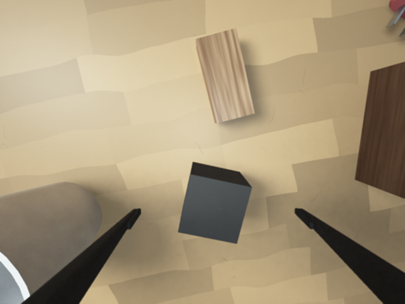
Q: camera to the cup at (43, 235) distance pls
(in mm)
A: Maybe 108mm.
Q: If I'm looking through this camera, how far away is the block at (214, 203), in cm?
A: Close to 14cm.
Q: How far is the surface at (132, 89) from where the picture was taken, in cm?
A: About 16cm from the camera.
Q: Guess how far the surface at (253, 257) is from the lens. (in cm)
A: Looks like 19cm.
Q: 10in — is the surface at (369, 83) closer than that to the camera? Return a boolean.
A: True
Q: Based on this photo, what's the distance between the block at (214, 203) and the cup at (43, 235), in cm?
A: I get 10cm.
